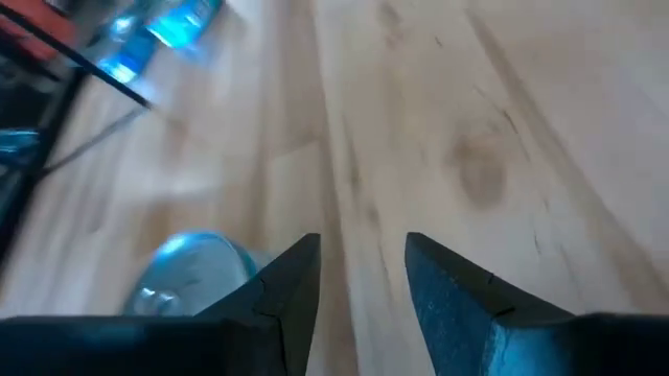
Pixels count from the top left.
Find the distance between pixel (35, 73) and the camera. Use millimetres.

500 millimetres

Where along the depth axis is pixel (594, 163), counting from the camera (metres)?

0.116 metres

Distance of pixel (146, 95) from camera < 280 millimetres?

no

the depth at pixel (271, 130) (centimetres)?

21.9 centimetres

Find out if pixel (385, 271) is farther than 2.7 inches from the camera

yes

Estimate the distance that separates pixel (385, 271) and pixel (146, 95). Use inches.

13.4 inches

